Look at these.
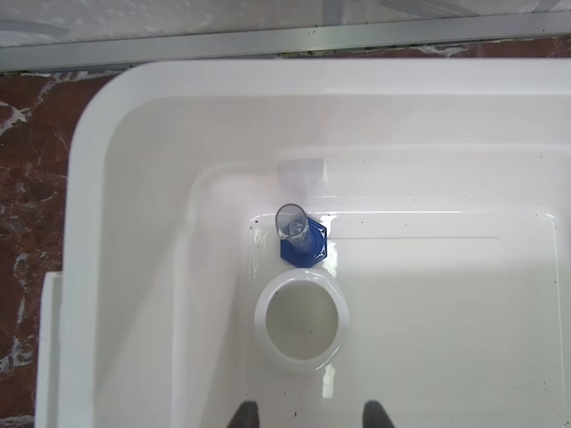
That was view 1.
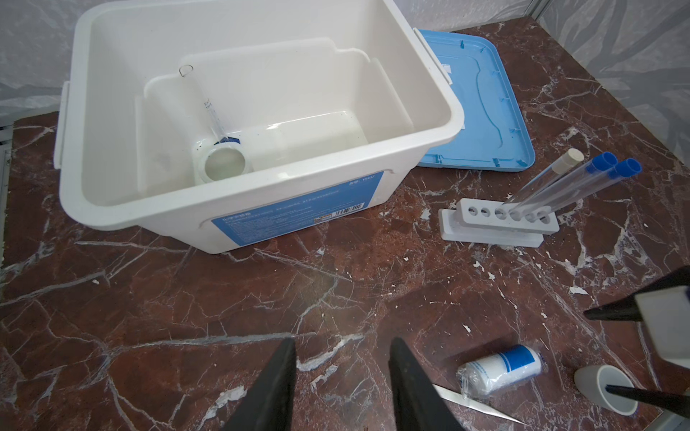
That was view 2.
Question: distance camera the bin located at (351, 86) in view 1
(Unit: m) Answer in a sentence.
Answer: It's 0.120 m away.

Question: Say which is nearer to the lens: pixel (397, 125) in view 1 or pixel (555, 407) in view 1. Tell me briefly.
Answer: Pixel (397, 125) in view 1, it seems.

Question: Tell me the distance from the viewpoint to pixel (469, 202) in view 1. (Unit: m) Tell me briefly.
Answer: Around 0.254 m.

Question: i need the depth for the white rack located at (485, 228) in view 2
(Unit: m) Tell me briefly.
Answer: Looks like 0.337 m.

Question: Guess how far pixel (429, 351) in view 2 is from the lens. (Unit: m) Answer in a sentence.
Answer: The depth is 0.307 m.

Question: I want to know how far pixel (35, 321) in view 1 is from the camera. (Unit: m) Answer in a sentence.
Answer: It's 0.294 m away.

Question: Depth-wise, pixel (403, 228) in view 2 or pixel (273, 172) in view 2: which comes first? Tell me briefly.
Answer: Pixel (273, 172) in view 2.

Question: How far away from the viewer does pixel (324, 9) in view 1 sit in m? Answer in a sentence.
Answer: That's 0.312 m.

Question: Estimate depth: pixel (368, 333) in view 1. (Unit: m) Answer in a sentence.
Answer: I'd estimate 0.268 m.

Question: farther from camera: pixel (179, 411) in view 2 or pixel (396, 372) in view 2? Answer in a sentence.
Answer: Pixel (179, 411) in view 2 lies farther out.

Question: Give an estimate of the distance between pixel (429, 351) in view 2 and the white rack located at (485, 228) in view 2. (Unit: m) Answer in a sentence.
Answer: The distance is about 0.172 m.

